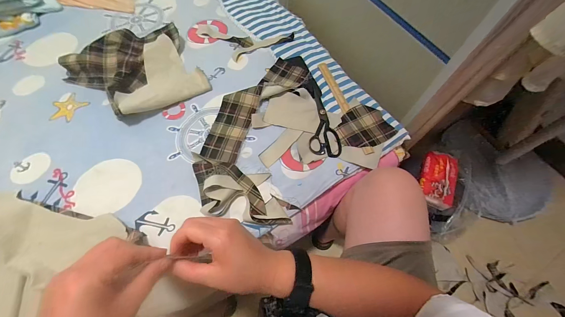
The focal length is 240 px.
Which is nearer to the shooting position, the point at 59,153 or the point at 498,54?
the point at 498,54

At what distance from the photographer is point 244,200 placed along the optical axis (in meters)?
0.568

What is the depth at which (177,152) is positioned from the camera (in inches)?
24.63

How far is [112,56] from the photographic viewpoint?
28.03 inches

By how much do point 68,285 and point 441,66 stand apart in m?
0.763

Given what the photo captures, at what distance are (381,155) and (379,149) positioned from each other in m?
0.023

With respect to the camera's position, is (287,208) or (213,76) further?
(213,76)

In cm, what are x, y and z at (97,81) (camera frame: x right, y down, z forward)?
(-53.1, -22.2, 69.3)

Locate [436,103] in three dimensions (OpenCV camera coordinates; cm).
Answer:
(40.3, -14.5, 63.1)

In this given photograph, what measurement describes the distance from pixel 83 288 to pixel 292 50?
2.604ft

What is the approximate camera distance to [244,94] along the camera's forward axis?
26.93 inches

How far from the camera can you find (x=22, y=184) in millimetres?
574

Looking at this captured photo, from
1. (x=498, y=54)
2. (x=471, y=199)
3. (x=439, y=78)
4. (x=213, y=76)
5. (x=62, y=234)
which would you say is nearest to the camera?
(x=498, y=54)

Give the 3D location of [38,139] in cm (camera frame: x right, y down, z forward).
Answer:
(-64.5, -5.1, 63.7)

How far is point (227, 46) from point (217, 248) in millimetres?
719

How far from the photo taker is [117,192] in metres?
0.579

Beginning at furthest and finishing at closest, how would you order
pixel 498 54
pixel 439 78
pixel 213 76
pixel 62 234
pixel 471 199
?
pixel 471 199, pixel 213 76, pixel 439 78, pixel 62 234, pixel 498 54

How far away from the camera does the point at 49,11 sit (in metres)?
0.837

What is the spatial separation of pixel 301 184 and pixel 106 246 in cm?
42.7

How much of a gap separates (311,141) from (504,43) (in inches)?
16.62

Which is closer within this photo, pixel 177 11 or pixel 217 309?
pixel 217 309

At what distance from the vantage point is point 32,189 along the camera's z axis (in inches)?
22.41

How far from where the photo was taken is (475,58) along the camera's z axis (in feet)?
1.606
